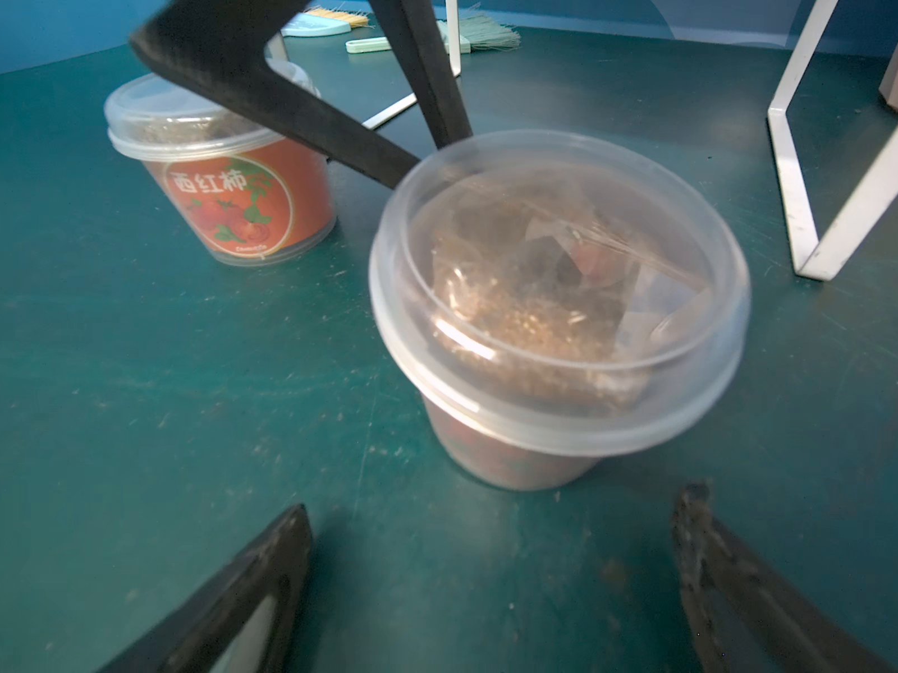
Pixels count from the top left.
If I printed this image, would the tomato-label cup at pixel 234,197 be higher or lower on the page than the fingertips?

Higher

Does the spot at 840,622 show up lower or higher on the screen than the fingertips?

Lower

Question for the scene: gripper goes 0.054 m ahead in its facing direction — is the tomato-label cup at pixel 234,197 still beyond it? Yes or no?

Yes

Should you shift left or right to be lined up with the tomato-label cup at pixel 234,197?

Left

